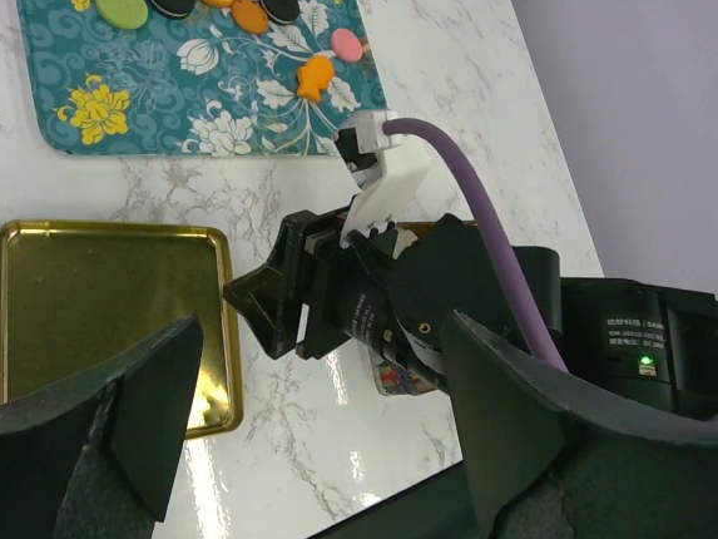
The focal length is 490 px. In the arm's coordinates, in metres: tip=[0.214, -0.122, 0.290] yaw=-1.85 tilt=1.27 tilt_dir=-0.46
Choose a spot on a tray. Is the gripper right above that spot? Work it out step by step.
Tray: at (84, 290)
Where the gripper would land: (135, 390)
Gap right in the image: about -0.047 m
Gap up in the image: about 0.073 m
Image right, in the arm's axes = (cos(yaw), sin(yaw)) = (cos(-1.85), sin(-1.85)) = (-0.276, -0.961)
Image up, in the arm's axes = (-sin(yaw), cos(yaw)) = (0.961, -0.276)
Move = gap right * image right + gap up * image up = -0.047 * (-0.276, -0.961) + 0.073 * (0.961, -0.276) = (0.083, 0.025) m
Goal = tip + move = (0.214, -0.122) + (0.083, 0.025) = (0.297, -0.097) m
Length of the move = sqrt(0.083^2 + 0.025^2) = 0.087 m
Lined up (within 0.02 m)? 0.087 >= 0.02, so no
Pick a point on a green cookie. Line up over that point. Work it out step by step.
Green cookie: at (120, 5)
Where the gripper would land: (135, 390)
Gap right in the image: about -0.059 m
Gap up in the image: about 0.337 m
Image right, in the arm's axes = (cos(yaw), sin(yaw)) = (cos(-1.85), sin(-1.85)) = (-0.276, -0.961)
Image up, in the arm's axes = (-sin(yaw), cos(yaw)) = (0.961, -0.276)
Move = gap right * image right + gap up * image up = -0.059 * (-0.276, -0.961) + 0.337 * (0.961, -0.276) = (0.340, -0.036) m
Goal = tip + move = (0.214, -0.122) + (0.340, -0.036) = (0.554, -0.158) m
Length of the move = sqrt(0.340^2 + (-0.036)^2) = 0.342 m
Lined up to begin with (within 0.02 m)? 0.342 >= 0.02, so no
